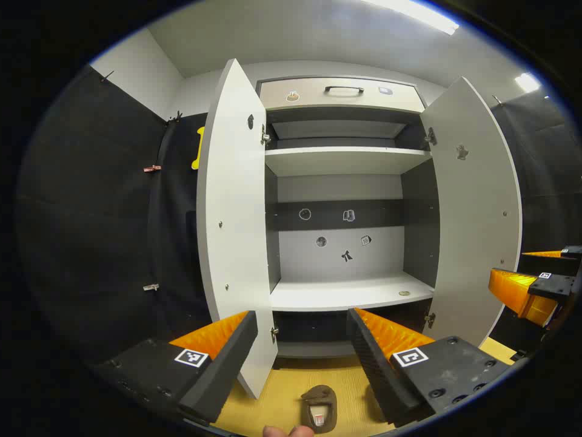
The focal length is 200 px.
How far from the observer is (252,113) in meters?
0.374

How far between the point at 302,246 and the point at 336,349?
0.439 metres

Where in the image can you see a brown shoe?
(319, 408)

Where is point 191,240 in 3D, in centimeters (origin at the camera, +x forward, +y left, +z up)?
(93.0, 53.2, -13.1)

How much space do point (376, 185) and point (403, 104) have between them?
0.372 m

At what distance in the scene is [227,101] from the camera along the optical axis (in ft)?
0.806

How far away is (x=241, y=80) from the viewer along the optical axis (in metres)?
0.287

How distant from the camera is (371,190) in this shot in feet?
2.281

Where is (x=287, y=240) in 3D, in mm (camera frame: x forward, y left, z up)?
(732, 13, -95)

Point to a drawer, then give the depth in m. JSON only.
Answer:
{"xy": [342, 92], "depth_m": 0.455}

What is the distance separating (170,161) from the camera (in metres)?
0.927

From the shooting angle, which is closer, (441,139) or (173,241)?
(441,139)

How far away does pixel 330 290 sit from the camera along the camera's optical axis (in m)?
0.540

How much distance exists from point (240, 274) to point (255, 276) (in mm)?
81

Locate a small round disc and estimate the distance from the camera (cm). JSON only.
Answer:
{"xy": [404, 294], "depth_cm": 42.7}

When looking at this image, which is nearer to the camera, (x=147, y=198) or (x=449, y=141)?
(x=449, y=141)

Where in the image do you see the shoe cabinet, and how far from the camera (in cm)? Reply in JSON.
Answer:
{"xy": [345, 160], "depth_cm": 54.0}

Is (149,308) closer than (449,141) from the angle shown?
No

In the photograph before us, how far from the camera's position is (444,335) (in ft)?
0.942

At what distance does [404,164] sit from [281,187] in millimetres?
458

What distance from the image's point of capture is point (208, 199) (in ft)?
0.725
